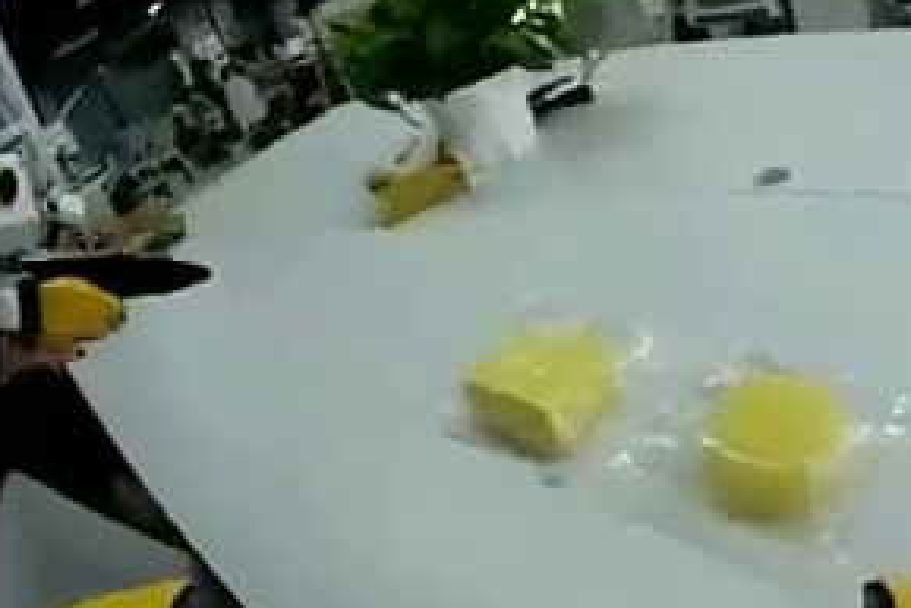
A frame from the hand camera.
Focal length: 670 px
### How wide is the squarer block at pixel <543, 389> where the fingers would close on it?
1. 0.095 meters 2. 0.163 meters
1.

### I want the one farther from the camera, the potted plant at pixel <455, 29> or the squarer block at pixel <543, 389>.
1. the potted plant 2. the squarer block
1.

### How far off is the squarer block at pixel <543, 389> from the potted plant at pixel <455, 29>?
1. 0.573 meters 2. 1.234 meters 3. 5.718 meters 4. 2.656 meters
1.

